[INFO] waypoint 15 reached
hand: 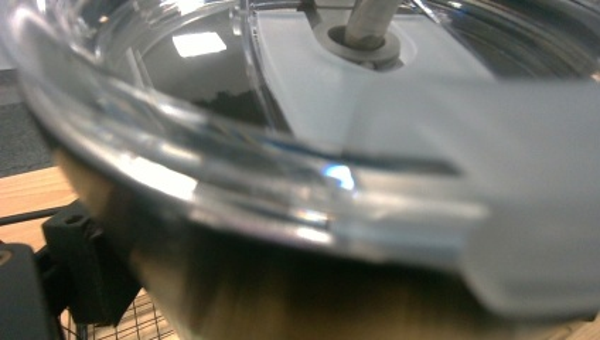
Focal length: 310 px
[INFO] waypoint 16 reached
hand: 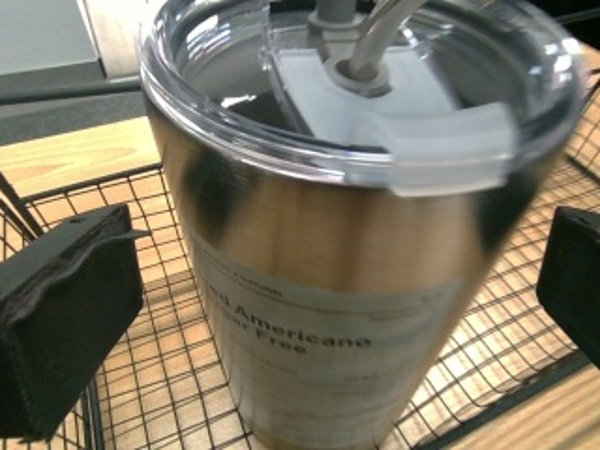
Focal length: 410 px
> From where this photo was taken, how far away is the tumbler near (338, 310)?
around 78 mm
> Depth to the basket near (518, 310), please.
around 225 mm
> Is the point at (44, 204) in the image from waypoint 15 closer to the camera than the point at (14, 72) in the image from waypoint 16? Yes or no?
yes
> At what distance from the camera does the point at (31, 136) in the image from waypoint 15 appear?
around 1157 mm
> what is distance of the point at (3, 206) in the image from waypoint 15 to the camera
around 273 mm
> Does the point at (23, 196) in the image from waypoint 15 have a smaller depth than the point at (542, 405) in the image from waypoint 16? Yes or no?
no
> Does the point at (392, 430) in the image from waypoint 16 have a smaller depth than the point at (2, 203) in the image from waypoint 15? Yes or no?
yes
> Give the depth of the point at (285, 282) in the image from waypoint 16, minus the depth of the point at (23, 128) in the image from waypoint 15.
-1107 mm
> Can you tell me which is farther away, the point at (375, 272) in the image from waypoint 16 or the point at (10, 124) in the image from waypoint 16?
the point at (10, 124) in the image from waypoint 16
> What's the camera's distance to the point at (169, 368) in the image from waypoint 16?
around 201 mm
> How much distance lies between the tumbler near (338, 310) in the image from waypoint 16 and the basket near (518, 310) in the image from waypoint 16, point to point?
around 190 mm
